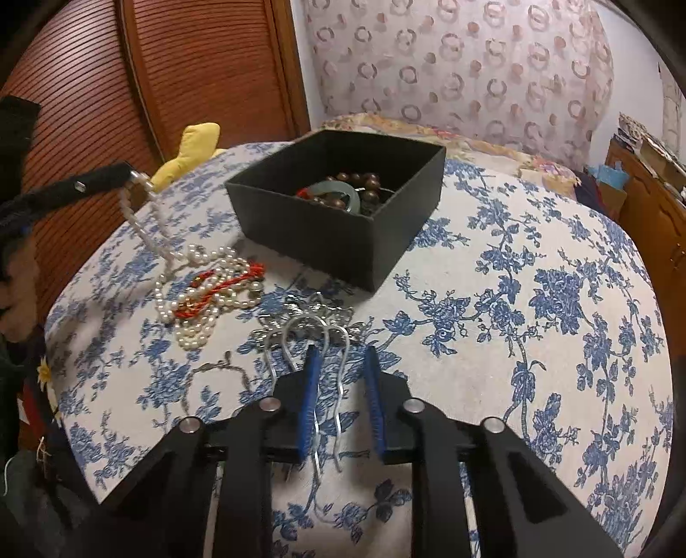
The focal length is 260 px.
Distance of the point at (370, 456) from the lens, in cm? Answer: That's 10.4 cm.
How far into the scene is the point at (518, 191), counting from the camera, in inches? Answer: It's 9.3 in away.
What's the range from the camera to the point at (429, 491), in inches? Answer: Approximately 1.8 in.
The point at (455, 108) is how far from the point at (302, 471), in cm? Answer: About 212.8 cm apart.
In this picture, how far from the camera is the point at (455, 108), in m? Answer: It's about 1.455 m away.
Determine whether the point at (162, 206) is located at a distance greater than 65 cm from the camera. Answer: no
